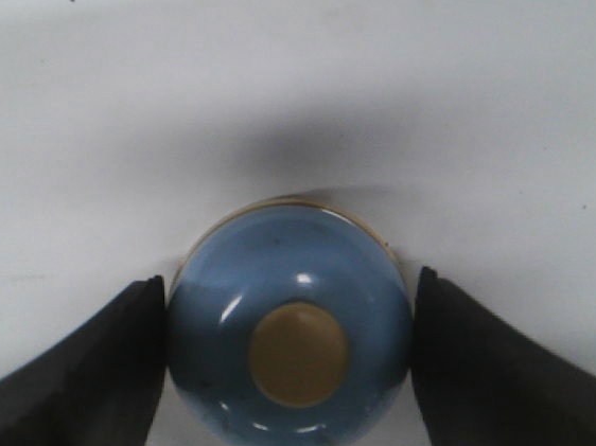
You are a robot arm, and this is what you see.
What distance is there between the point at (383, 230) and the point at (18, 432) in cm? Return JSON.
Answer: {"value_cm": 10.4}
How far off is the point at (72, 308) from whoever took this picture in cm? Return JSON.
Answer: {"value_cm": 14.2}
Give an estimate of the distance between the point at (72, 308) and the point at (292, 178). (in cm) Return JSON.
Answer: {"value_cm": 7.0}
